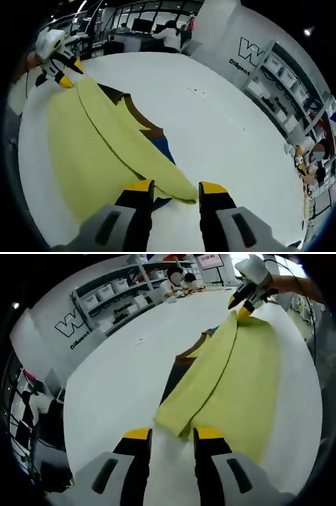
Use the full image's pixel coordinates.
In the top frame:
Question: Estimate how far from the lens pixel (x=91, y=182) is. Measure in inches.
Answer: About 4.3 in from the camera.

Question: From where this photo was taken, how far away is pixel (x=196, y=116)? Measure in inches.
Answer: I'd say 11.0 in.

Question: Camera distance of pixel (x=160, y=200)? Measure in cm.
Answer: Maybe 12.9 cm.

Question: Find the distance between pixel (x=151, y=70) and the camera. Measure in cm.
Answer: Estimated at 37.9 cm.

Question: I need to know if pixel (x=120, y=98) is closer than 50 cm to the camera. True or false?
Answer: True.

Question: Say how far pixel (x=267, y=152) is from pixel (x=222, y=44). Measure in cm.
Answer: I'd say 248.9 cm.

